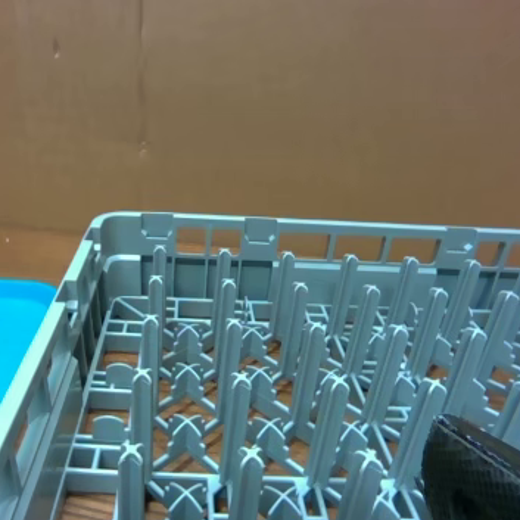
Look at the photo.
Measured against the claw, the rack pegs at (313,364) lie right.
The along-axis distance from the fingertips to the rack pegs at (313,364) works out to 17.8 cm.
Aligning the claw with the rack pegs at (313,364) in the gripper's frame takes 7.5 cm right and 11.3 cm down.
